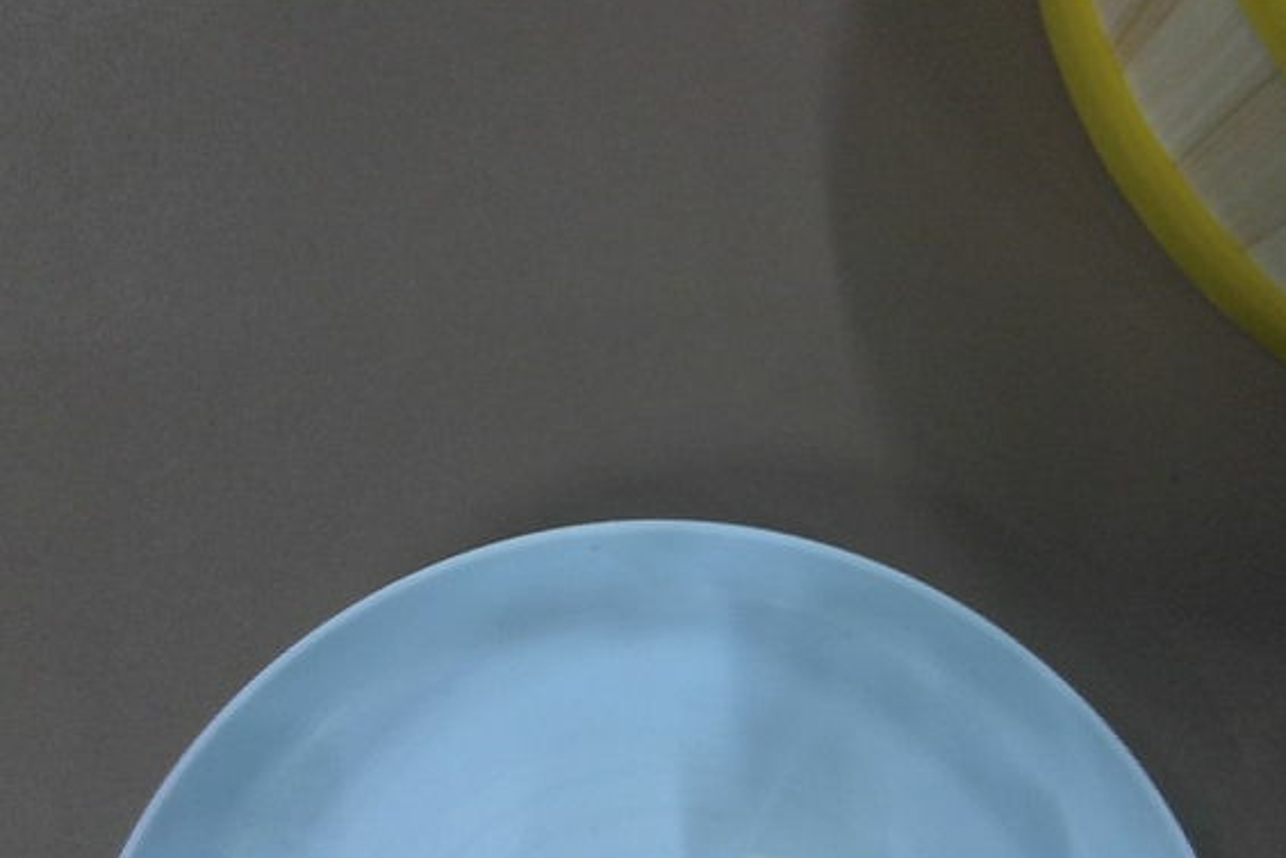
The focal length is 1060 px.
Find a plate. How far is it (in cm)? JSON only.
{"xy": [454, 770], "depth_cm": 18.3}
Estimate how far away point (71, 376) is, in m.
0.19
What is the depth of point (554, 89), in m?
0.20
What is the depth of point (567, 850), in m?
0.18
